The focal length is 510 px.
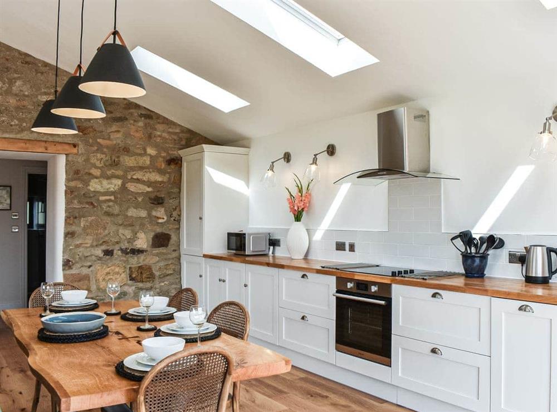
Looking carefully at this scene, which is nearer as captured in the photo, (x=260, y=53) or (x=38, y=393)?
(x=38, y=393)

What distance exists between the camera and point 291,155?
526 cm

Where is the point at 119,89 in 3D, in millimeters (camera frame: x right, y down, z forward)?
(-746, -546, 2387)

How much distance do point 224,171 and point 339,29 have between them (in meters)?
2.70

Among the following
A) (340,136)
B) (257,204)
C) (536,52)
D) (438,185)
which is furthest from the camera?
(257,204)

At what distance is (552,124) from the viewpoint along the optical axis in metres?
3.17

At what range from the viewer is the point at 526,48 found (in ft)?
9.99

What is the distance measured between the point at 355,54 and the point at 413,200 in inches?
47.6

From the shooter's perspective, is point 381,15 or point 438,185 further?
point 438,185

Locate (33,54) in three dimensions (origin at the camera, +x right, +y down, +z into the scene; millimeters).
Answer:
(-2549, -1572, 5301)

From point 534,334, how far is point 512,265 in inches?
28.0

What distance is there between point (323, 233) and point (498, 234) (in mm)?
1755

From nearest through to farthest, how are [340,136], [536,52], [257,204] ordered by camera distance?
[536,52] < [340,136] < [257,204]

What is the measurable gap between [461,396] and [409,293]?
68 centimetres

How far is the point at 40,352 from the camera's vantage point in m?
2.13

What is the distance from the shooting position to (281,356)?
206cm

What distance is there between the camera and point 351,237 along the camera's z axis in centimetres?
452

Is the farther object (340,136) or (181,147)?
(181,147)

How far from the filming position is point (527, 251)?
314 centimetres

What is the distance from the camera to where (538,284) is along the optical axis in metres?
3.06

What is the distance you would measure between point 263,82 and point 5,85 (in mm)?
2725

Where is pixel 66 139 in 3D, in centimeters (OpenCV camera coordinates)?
(-229, -72, 549)

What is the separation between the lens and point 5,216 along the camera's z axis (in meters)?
6.95
